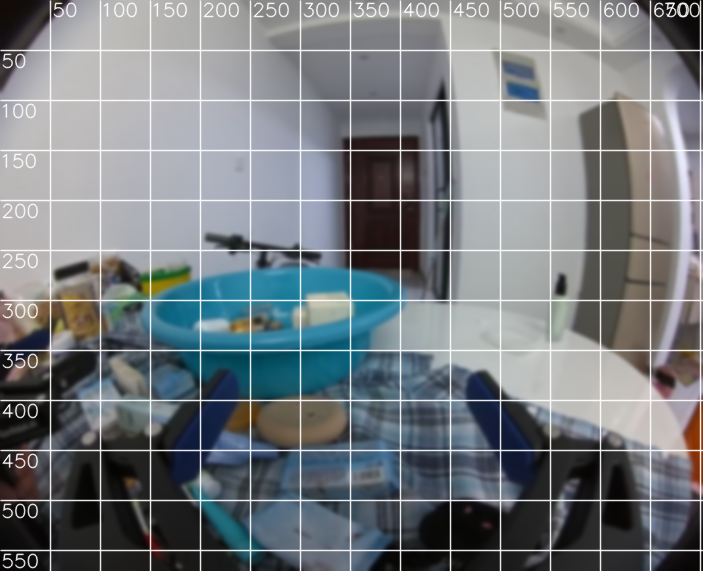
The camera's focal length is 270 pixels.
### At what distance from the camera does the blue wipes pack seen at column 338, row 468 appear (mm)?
Around 161 millimeters.

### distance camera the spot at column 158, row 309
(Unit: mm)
About 277 millimeters from the camera.

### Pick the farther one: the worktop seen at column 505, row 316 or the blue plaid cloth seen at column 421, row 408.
The worktop, I'd say.

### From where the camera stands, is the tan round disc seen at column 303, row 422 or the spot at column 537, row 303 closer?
The tan round disc seen at column 303, row 422 sits closer.

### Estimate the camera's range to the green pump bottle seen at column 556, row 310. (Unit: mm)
I'd say 363 millimeters.

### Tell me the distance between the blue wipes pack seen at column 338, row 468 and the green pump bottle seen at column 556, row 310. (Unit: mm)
The distance is about 424 millimeters.

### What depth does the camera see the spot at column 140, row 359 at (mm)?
Around 277 millimeters.

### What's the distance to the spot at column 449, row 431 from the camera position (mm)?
Maybe 215 millimeters.

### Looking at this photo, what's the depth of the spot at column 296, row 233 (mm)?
Around 2377 millimeters.

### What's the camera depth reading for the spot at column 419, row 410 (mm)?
It's 245 millimeters away.

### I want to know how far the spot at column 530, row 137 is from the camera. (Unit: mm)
It's about 1198 millimeters away.

